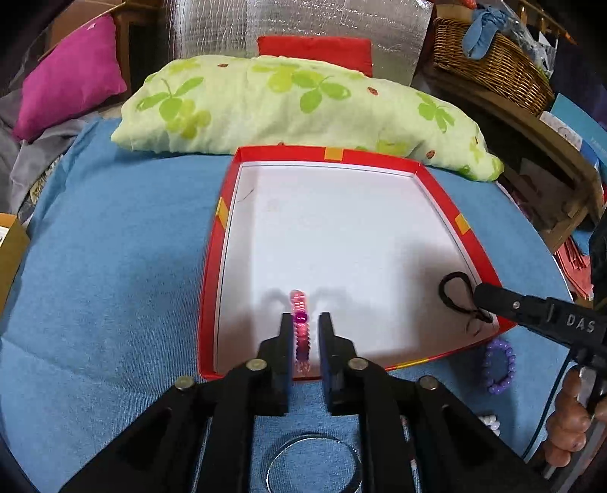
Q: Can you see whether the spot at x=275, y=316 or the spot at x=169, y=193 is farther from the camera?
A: the spot at x=169, y=193
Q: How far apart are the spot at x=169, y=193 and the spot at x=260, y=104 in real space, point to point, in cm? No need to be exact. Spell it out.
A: seventeen centimetres
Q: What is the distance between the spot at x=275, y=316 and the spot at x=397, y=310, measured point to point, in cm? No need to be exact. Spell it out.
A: ten centimetres
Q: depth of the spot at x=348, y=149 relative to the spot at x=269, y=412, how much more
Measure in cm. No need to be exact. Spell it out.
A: twenty-two centimetres
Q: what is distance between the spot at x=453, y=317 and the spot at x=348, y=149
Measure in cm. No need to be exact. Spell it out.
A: twenty-four centimetres
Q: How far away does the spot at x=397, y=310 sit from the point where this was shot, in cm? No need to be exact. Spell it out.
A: eighteen centimetres
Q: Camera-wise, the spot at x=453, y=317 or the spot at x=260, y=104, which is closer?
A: the spot at x=453, y=317
